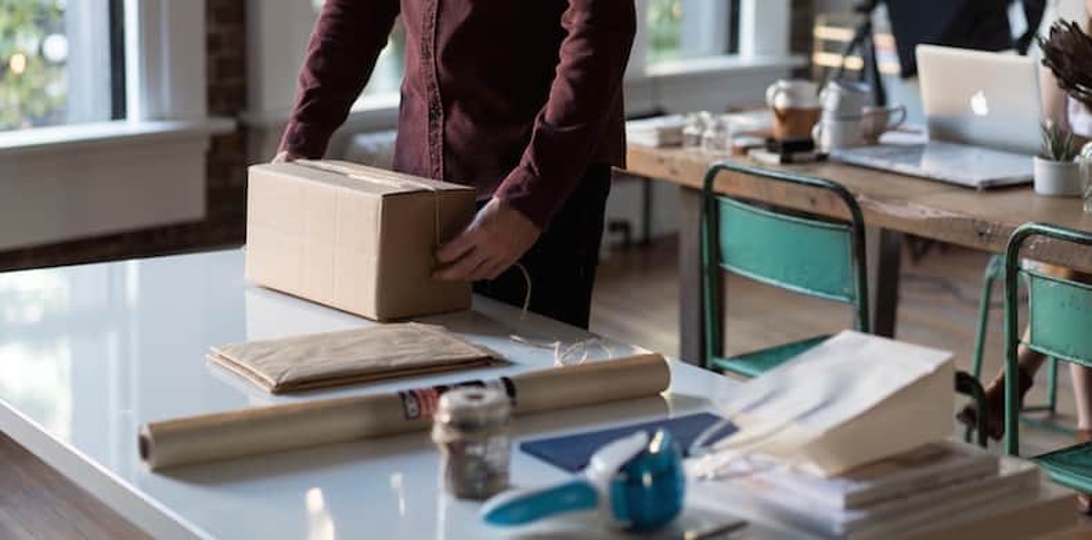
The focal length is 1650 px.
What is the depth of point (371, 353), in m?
1.954
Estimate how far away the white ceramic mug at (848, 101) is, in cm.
363.7
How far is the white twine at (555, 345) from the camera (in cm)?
206.6
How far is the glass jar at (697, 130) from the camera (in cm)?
373.4
